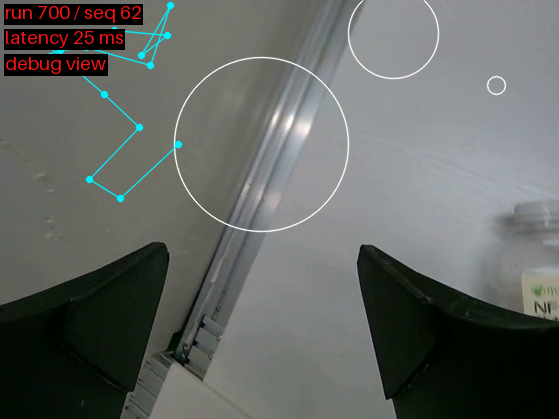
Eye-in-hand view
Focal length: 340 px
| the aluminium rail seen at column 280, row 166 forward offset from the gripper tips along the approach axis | 28.5 cm |
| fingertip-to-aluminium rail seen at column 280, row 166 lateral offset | right by 1.3 cm |
